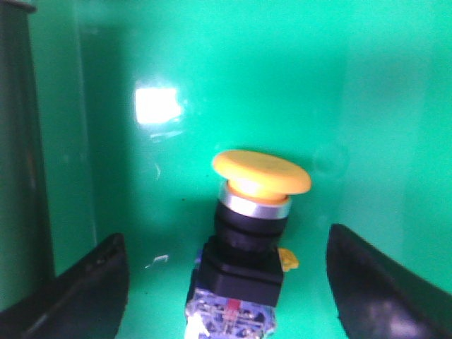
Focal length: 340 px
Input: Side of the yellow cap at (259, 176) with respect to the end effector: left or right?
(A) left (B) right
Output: B
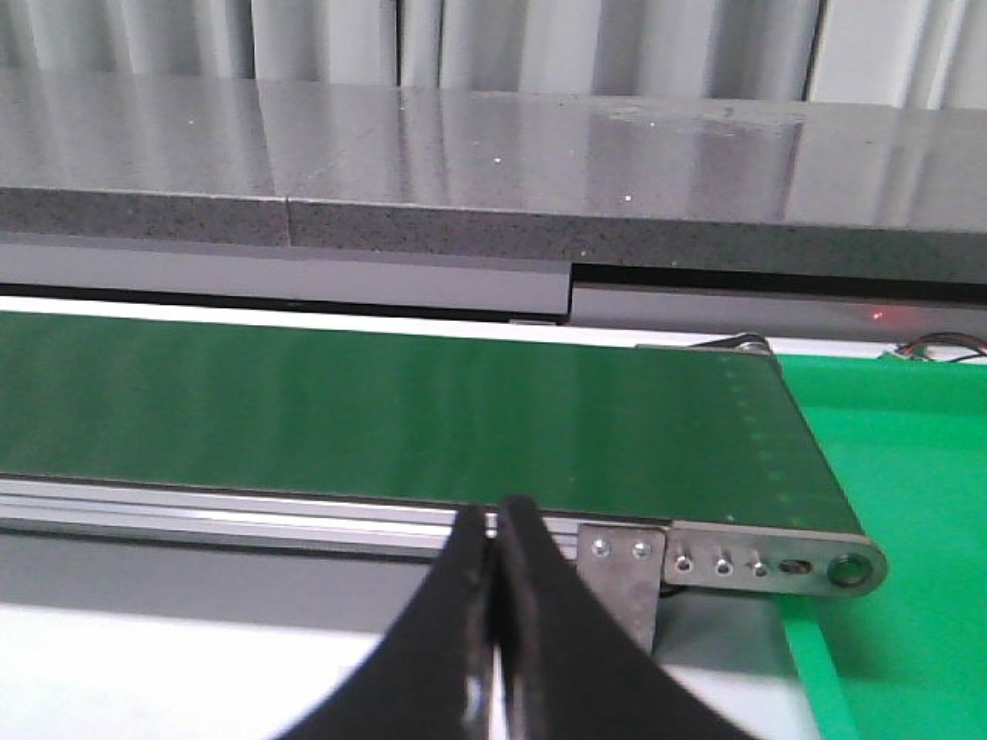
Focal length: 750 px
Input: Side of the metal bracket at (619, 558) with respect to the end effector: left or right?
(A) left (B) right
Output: B
